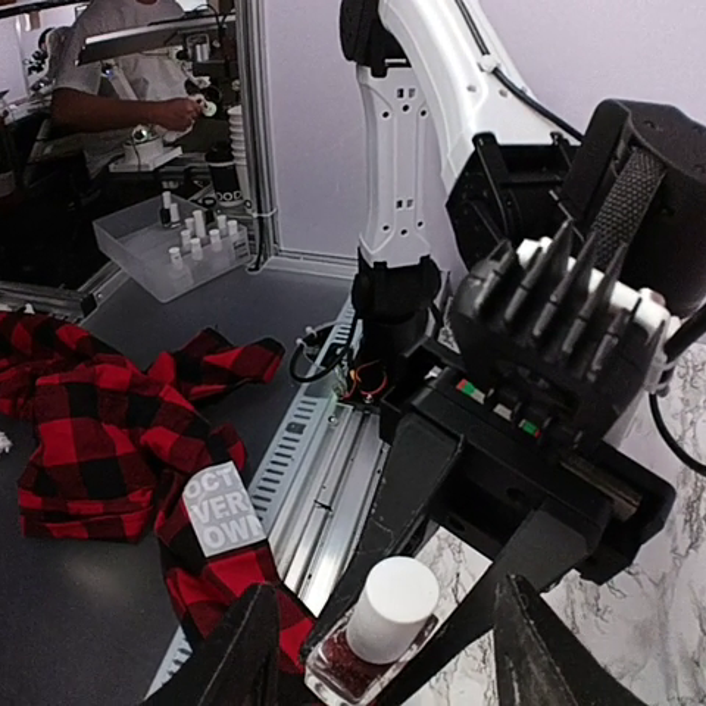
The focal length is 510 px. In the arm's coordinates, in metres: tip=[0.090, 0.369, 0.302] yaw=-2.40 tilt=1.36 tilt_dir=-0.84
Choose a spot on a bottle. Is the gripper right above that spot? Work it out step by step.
Bottle: pixel (369, 646)
Spot straight below the gripper: (387, 606)
Gap right in the picture ≈ -0.003 m
Gap up in the picture ≈ -0.002 m
Picture right, in the arm's axes = (cos(yaw), sin(yaw)) = (cos(-2.40), sin(-2.40)) = (-0.737, -0.675)
Picture up, in the arm's axes = (-sin(yaw), cos(yaw)) = (0.675, -0.737)
Move = gap right · picture right + gap up · picture up = -0.003 · (-0.737, -0.675) + (-0.002) · (0.675, -0.737) = (0.001, 0.003) m
Target = tip + move = (0.090, 0.369) + (0.001, 0.003) = (0.091, 0.372) m
Distance to move = √(0.001² + 0.003²) = 0.003 m
Lined up (within 0.02 m)? 0.003 < 0.02, so yes
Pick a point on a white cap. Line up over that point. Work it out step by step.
White cap: pixel (396, 606)
Spot straight below the gripper: (387, 606)
Gap right in the picture ≈ 0.002 m
Gap up in the picture ≈ 0.001 m
Picture right, in the arm's axes = (cos(yaw), sin(yaw)) = (cos(-2.40), sin(-2.40)) = (-0.737, -0.675)
Picture up, in the arm's axes = (-sin(yaw), cos(yaw)) = (0.675, -0.737)
Move = gap right · picture right + gap up · picture up = 0.002 · (-0.737, -0.675) + 0.001 · (0.675, -0.737) = (-0.001, -0.002) m
Target = tip + move = (0.090, 0.369) + (-0.001, -0.002) = (0.089, 0.367) m
Distance to move = √((-0.001)² + (-0.002)²) = 0.002 m
Lined up before moving (within 0.02 m)? 0.002 < 0.02, so yes
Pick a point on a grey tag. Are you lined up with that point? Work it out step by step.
Grey tag: pixel (222, 515)
Spot straight below the gripper: (387, 606)
Gap right in the picture ≈ -0.114 m
Gap up in the picture ≈ 0.168 m
Picture right, in the arm's axes = (cos(yaw), sin(yaw)) = (cos(-2.40), sin(-2.40)) = (-0.737, -0.675)
Picture up, in the arm's axes = (-sin(yaw), cos(yaw)) = (0.675, -0.737)
Move = gap right · picture right + gap up · picture up = -0.114 · (-0.737, -0.675) + 0.168 · (0.675, -0.737) = (0.197, -0.047) m
Target = tip + move = (0.090, 0.369) + (0.197, -0.047) = (0.287, 0.322) m
Distance to move = √(0.197² + (-0.047)²) = 0.203 m
Lined up (within 0.02 m)? 0.203 ≥ 0.02, so no
